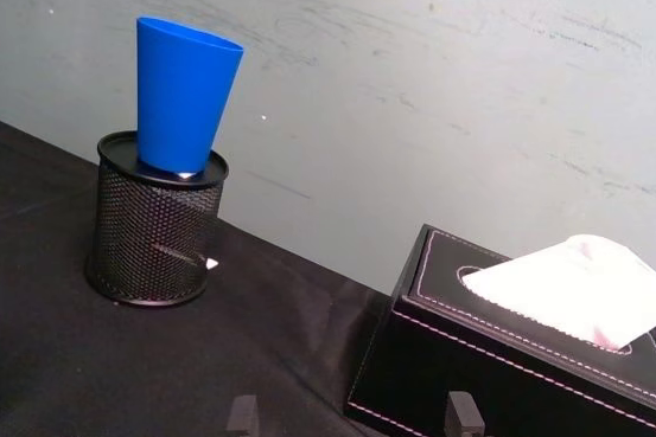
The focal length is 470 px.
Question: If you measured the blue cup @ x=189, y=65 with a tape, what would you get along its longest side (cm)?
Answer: 9.2 centimeters

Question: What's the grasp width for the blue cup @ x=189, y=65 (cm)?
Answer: 5.1 centimeters

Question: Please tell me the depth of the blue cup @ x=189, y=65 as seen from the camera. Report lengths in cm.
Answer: 25.8 centimeters

